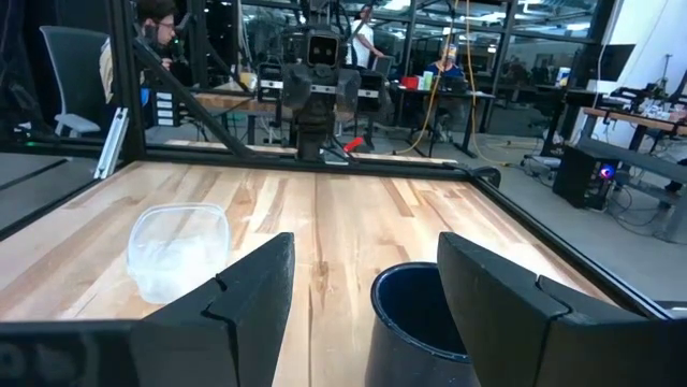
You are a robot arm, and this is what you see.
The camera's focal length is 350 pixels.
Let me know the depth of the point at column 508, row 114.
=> 441.5 cm.
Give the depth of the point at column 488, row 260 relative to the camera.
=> 8.4 cm.
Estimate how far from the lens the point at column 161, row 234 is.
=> 42.6 cm.
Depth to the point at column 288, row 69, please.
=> 48.5 cm.
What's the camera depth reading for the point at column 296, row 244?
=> 46.0 cm.
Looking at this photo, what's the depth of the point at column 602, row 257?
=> 224.2 cm.
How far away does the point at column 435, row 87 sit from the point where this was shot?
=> 374.7 cm.
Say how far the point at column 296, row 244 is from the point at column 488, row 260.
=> 39.1 cm.
